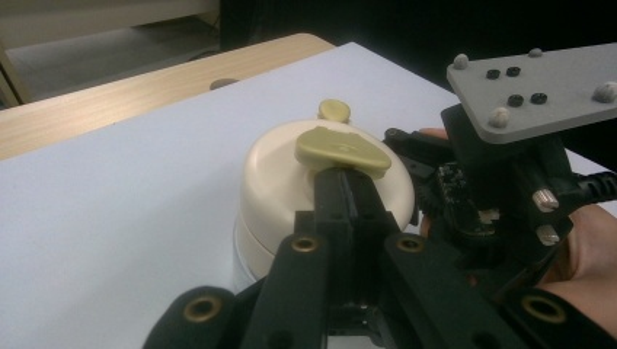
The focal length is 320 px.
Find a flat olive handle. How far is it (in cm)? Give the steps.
Position in the image: (342, 146)
Edge pixels: (295, 146), (389, 157)
Size in pixels = √((389 - 295)² + (157 - 146)²) = 95 px
Real size ≈ 3.2 cm
Distance from the camera = focal length × real size / size in pixels = 320 × 3.2 / 95 = 10.8 cm
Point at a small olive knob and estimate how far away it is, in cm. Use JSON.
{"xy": [335, 109], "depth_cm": 18.1}
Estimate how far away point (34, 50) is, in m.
1.482
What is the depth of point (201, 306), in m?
0.059
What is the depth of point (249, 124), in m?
0.336
